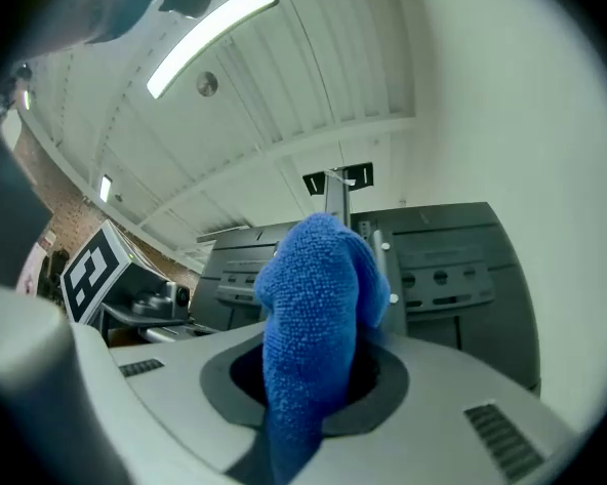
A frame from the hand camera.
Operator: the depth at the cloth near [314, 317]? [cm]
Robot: ~6.0 cm.
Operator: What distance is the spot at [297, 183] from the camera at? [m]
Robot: ~1.788 m.
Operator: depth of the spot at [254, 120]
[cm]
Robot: ~118.5 cm.
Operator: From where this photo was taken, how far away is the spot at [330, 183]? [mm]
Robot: ~449 mm.
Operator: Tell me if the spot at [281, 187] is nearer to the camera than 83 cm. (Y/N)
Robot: N.
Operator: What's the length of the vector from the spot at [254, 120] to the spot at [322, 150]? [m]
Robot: ~0.719 m.
